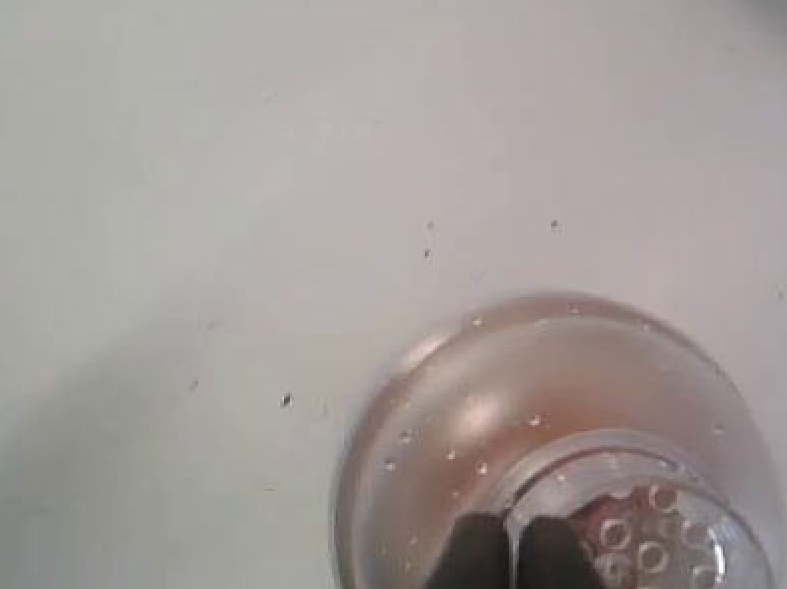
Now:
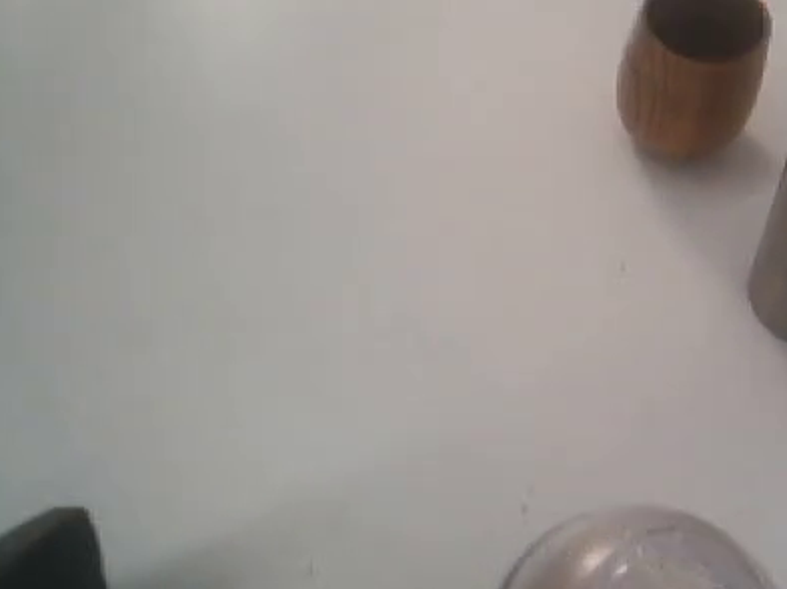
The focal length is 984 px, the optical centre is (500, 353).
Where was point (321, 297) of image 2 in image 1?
[110, 42]
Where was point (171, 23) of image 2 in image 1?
out of view
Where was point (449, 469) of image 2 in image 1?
[325, 227]
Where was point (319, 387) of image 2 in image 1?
[141, 163]
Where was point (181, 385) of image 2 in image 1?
out of view
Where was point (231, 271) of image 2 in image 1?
out of view
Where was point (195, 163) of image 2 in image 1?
out of view
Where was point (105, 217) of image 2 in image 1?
out of view
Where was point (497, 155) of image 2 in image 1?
out of view
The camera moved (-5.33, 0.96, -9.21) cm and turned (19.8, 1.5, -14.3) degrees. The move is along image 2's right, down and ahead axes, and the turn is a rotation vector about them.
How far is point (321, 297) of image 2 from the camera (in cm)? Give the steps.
In image 1: (110, 42)
Lens distortion: small
Corrected for the turn = (110, 42) rotated by (-19.8, -1.5, 14.3) degrees = (148, 303)
Disparity in x = 148 - 321 = -173 px
Pixels from centre = 148 - 500 = -352 px
Depth = (focal length * move right - pixels from centre * move ahead) / disparity = (984 * (-5.33) - (-352) * (-9.21)) / (-173) = (-5244.72 - 3241.92) / (-173) = -8486.64 / (-173) = 49.1 cm
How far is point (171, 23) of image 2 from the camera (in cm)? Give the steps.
In image 1: out of view, so can't triangulate
Estimated depth: about 58.4 cm
